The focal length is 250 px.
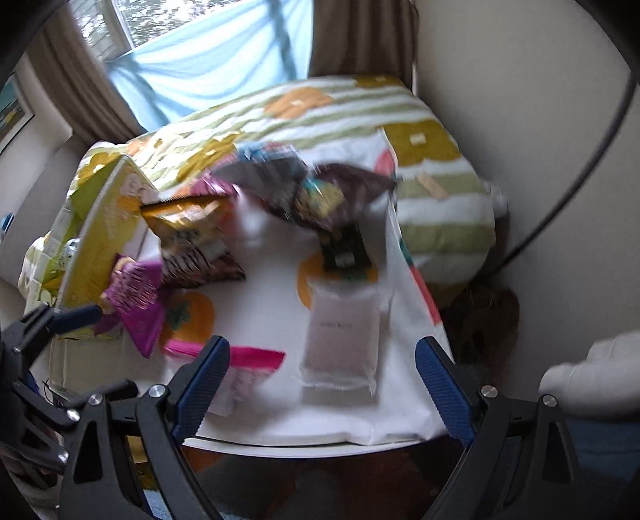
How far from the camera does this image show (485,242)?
1.738ft

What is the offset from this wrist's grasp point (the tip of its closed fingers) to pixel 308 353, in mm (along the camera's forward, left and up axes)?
(98, 13, -41)

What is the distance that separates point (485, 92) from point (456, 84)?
221 mm

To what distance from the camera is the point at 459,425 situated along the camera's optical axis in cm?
6.5

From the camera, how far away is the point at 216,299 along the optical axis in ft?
0.987

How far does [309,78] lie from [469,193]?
1063mm

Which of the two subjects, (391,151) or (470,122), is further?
(470,122)

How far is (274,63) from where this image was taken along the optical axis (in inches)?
43.48

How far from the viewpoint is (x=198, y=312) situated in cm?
29.5

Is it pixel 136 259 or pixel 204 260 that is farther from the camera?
pixel 136 259

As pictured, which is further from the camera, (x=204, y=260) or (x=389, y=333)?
(x=204, y=260)

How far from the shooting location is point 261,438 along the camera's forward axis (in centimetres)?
20.5

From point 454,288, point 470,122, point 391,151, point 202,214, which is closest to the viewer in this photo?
point 202,214

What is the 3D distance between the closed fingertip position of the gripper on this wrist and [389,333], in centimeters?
12.1

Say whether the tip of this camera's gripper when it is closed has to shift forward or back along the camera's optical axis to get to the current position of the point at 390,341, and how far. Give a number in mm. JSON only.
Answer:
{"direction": "forward", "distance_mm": 95}

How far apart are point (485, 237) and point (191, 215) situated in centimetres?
63.6

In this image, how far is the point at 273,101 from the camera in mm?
932

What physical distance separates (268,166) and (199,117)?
1183 mm

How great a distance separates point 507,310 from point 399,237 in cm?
71.4

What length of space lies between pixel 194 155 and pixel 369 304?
99.2cm

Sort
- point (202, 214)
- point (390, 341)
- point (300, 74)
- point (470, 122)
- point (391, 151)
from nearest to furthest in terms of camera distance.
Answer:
point (390, 341) → point (202, 214) → point (391, 151) → point (470, 122) → point (300, 74)

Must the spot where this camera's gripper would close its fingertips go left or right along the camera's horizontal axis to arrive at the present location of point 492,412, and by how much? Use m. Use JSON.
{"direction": "right", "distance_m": 0.056}

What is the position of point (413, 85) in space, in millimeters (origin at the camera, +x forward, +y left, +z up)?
(1035, -538, 1078)

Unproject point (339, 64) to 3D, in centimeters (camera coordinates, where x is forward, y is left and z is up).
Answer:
(101.2, -10.9, 117.4)

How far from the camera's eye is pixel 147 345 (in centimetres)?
24.9

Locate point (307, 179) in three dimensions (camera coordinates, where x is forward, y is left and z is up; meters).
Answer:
(0.258, 0.014, 0.103)

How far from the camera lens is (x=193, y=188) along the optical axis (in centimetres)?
31.3
